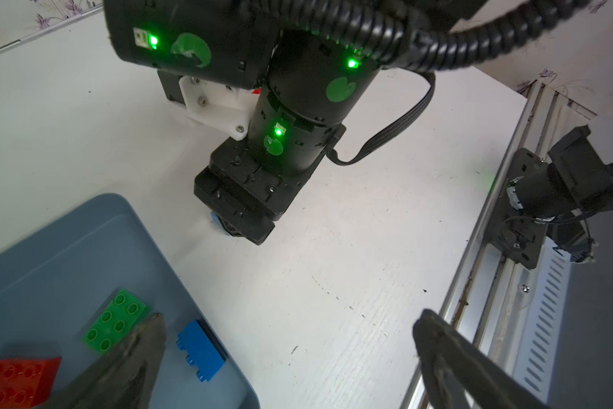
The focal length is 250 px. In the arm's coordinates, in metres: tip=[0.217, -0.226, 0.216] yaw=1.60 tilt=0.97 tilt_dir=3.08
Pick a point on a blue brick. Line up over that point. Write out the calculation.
Blue brick: pixel (203, 355)
Spot straight below the gripper: (267, 324)
Gap right in the picture ≈ -0.060 m
Gap up in the picture ≈ -0.023 m
Picture right, in the arm's axes = (cos(yaw), sin(yaw)) = (cos(1.60), sin(1.60)) = (-0.029, 1.000)
Picture up, in the arm's axes = (-sin(yaw), cos(yaw)) = (-1.000, -0.029)
Move = gap right * picture right + gap up * picture up = -0.060 * (-0.029, 1.000) + (-0.023) * (-1.000, -0.029) = (0.025, -0.059) m
Goal = tip + move = (0.217, -0.226) + (0.025, -0.059) = (0.242, -0.285) m
Distance to move = sqrt(0.025^2 + (-0.059)^2) = 0.064 m
Already lined up (within 0.02 m)? 0.064 >= 0.02, so no
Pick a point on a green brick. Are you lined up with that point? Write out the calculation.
Green brick: pixel (125, 312)
Spot straight below the gripper: (267, 324)
Gap right in the picture ≈ -0.141 m
Gap up in the picture ≈ 0.009 m
Picture right, in the arm's axes = (cos(yaw), sin(yaw)) = (cos(1.60), sin(1.60)) = (-0.029, 1.000)
Picture up, in the arm's axes = (-sin(yaw), cos(yaw)) = (-1.000, -0.029)
Move = gap right * picture right + gap up * picture up = -0.141 * (-0.029, 1.000) + 0.009 * (-1.000, -0.029) = (-0.005, -0.141) m
Goal = tip + move = (0.217, -0.226) + (-0.005, -0.141) = (0.212, -0.367) m
Distance to move = sqrt((-0.005)^2 + (-0.141)^2) = 0.141 m
Lined up (within 0.02 m)? 0.141 >= 0.02, so no
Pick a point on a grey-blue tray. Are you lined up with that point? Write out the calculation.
Grey-blue tray: pixel (22, 308)
Spot straight below the gripper: (267, 324)
Gap right in the picture ≈ -0.249 m
Gap up in the picture ≈ 0.013 m
Picture right, in the arm's axes = (cos(yaw), sin(yaw)) = (cos(1.60), sin(1.60)) = (-0.029, 1.000)
Picture up, in the arm's axes = (-sin(yaw), cos(yaw)) = (-1.000, -0.029)
Move = gap right * picture right + gap up * picture up = -0.249 * (-0.029, 1.000) + 0.013 * (-1.000, -0.029) = (-0.006, -0.249) m
Goal = tip + move = (0.217, -0.226) + (-0.006, -0.249) = (0.211, -0.475) m
Distance to move = sqrt((-0.006)^2 + (-0.249)^2) = 0.249 m
Lined up (within 0.02 m)? 0.249 >= 0.02, so no
